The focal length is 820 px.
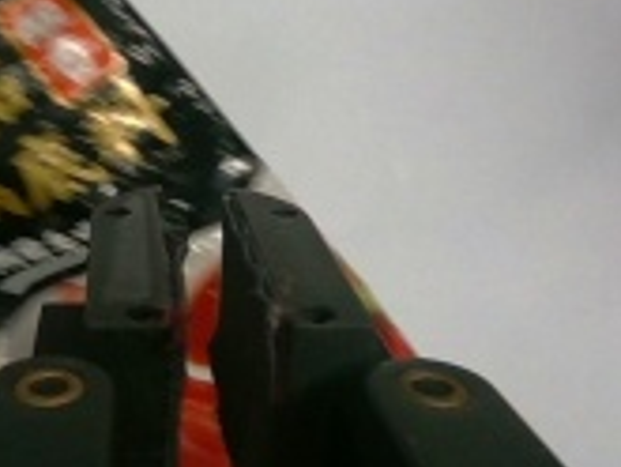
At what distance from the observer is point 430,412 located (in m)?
0.07

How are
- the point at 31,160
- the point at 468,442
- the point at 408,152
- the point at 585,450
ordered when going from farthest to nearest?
the point at 408,152 → the point at 585,450 → the point at 31,160 → the point at 468,442

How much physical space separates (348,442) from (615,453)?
155mm

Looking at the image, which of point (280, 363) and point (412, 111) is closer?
point (280, 363)

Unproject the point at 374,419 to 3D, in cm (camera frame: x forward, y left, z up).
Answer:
(7.1, -0.5, -1.5)

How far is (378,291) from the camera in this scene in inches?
8.15

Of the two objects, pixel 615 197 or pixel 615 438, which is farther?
pixel 615 197

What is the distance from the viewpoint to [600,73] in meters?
0.28

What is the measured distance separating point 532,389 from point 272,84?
0.10m

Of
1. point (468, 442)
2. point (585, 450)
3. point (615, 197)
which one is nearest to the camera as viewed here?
point (468, 442)

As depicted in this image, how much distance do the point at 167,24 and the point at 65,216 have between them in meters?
0.08

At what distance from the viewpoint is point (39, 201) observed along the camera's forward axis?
0.515 feet

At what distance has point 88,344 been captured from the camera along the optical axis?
0.08 m

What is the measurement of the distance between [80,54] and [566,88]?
158 mm

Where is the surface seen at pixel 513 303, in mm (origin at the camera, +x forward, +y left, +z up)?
(222, -49, -17)

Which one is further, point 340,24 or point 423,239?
point 340,24

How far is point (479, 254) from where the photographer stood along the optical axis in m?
0.23

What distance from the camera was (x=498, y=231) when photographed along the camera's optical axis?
0.23 metres

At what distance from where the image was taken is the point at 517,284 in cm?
22.6

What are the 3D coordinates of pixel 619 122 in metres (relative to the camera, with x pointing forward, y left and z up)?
(0.272, -0.089, 0.033)

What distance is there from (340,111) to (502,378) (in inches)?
3.16

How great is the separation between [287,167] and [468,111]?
0.06 m

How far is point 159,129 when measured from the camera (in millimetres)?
175
